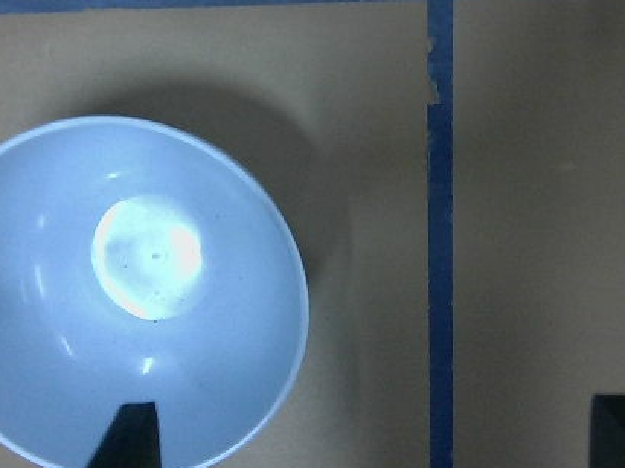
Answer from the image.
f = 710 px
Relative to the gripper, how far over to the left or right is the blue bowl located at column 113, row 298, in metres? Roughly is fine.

left by 0.10 m

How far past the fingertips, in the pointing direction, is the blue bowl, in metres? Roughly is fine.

0.13 m

